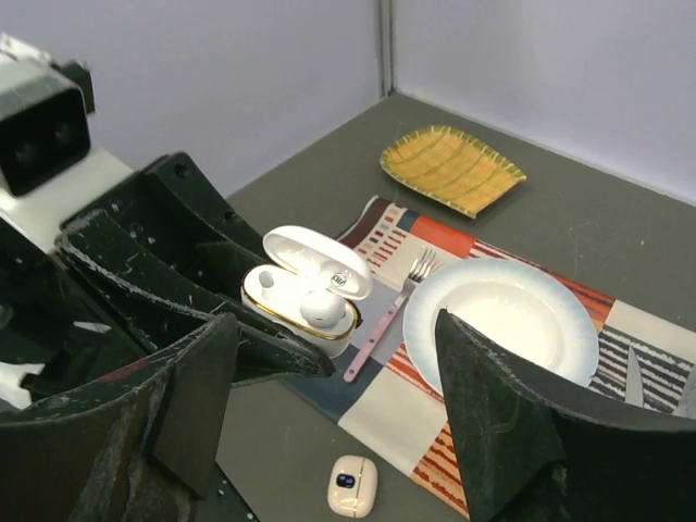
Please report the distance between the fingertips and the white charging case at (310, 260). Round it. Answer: 0.05 m
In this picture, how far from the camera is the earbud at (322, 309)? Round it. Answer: 0.17 m
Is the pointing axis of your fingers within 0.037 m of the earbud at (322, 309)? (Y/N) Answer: Y
